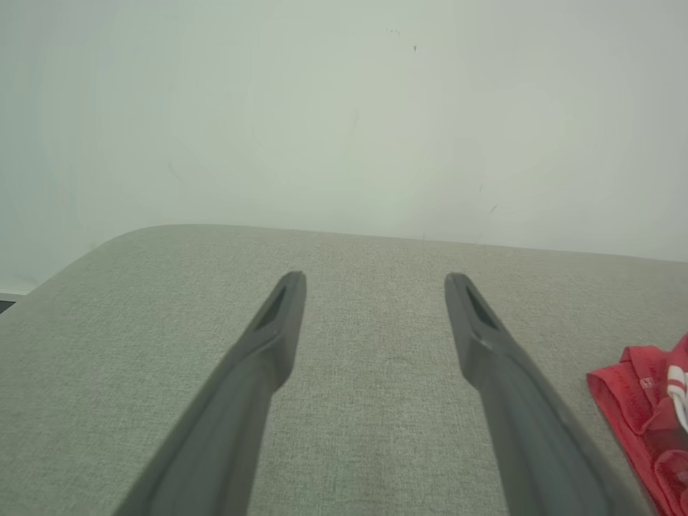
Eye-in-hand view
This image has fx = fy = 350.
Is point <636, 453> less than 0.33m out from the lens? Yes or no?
yes
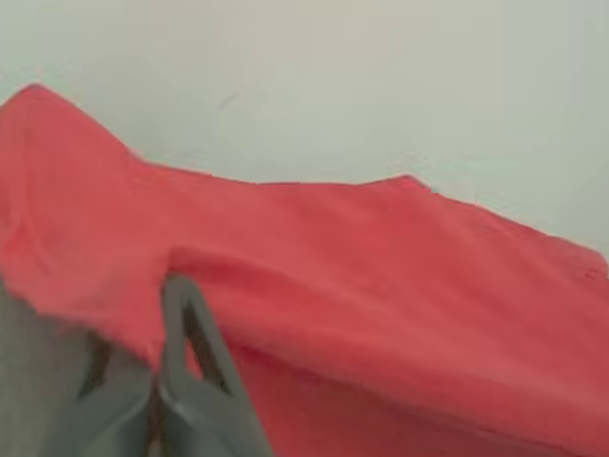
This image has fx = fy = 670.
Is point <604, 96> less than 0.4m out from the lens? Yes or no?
no
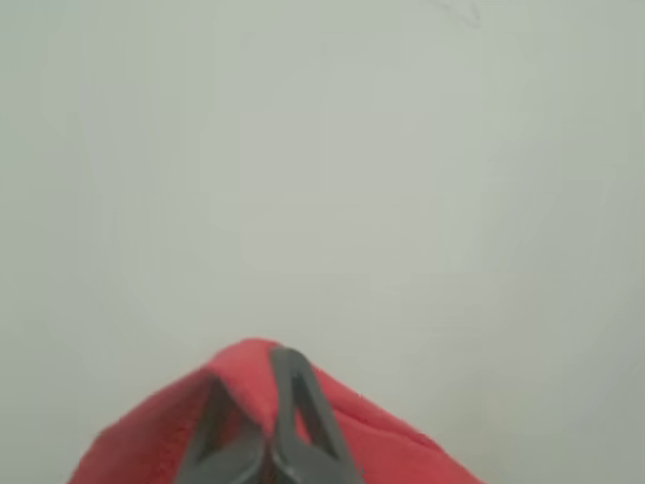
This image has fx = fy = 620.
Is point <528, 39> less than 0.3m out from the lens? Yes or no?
no
